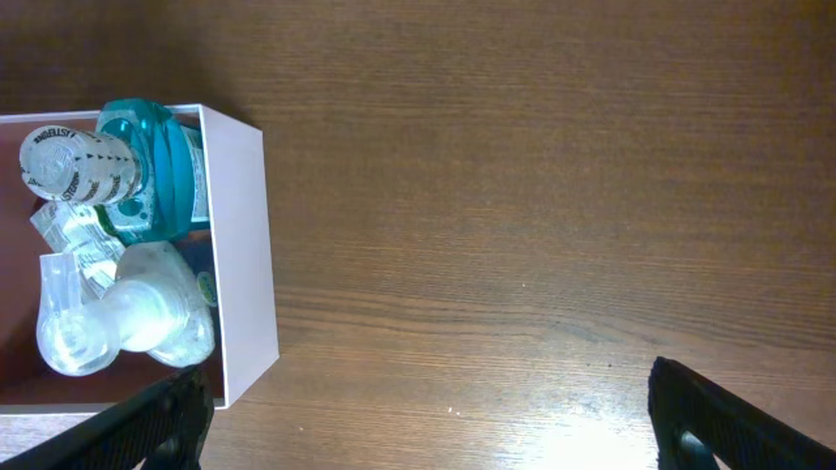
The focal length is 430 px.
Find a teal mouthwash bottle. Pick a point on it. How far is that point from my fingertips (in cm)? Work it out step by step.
Where the fingertips would meet: at (413, 389), depth ≈ 9.5 cm
Teal mouthwash bottle: at (126, 169), depth ≈ 19.8 cm
Ahead = object depth − fingertip depth = 19.8 − 9.5 = 10.3 cm
Right of the fingertips ≈ -13.5 cm
Down from the fingertips ≈ -6.5 cm
Total distance = √(ahead² + right² + down²) = √(10.3² + (-13.5)² + (-6.5)²) = 18.2 cm
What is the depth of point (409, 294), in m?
0.350
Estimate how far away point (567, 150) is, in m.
0.337
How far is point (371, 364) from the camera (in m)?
0.356
